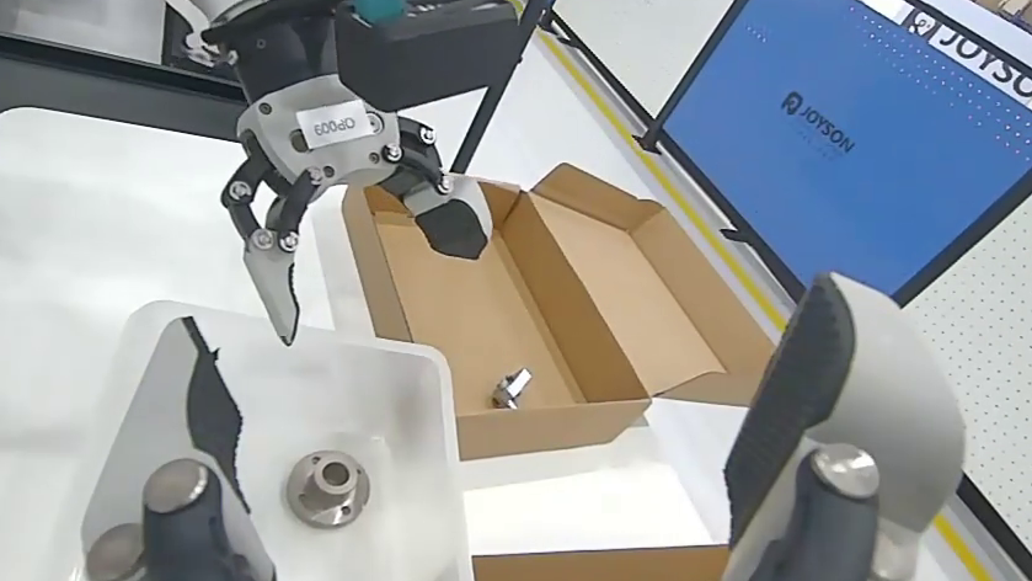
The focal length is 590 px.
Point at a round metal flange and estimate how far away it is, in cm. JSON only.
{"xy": [326, 489], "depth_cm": 38.1}
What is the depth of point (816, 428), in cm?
8.0
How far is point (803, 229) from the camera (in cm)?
203.2
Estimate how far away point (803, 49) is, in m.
2.078
